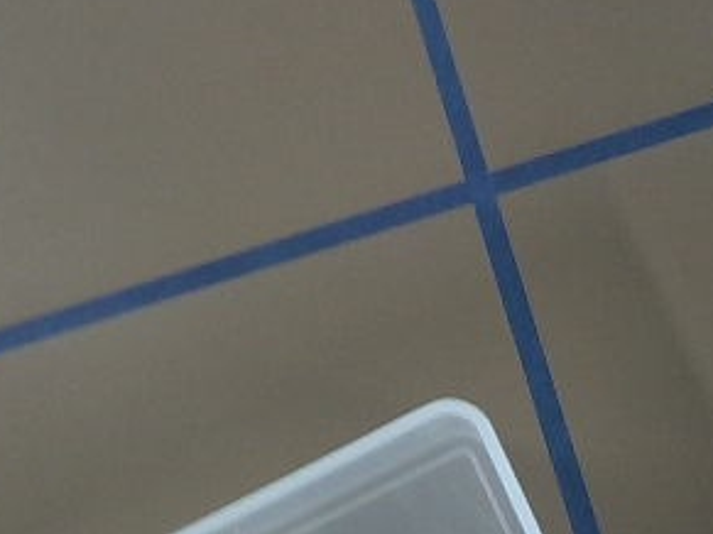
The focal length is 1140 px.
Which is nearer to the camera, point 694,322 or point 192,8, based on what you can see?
point 694,322

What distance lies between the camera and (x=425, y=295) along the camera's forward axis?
18.06 inches

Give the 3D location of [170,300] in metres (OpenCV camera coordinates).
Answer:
(-0.076, 0.013, 0.475)

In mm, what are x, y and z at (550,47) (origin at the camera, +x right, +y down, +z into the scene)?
(80, -90, 462)

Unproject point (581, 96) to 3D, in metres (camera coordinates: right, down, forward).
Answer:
(0.092, -0.070, 0.458)

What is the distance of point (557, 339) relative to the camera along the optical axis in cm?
44.9

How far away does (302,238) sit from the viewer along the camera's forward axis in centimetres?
46.9

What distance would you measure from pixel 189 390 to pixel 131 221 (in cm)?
7.5

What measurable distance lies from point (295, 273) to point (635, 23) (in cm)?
17.3

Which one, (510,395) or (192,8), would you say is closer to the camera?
(510,395)

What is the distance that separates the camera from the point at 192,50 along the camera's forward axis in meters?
0.486

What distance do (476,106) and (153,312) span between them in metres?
0.157

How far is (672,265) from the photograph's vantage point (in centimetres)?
44.5

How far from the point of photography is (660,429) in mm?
439

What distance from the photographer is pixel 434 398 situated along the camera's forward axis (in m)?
0.454

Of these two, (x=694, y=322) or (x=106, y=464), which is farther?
(x=106, y=464)

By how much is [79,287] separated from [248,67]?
4.54 inches

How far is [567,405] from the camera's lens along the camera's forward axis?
446 mm

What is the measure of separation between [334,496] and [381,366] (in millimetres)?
53

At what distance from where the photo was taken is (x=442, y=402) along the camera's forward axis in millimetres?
453

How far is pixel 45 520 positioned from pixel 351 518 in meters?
0.124
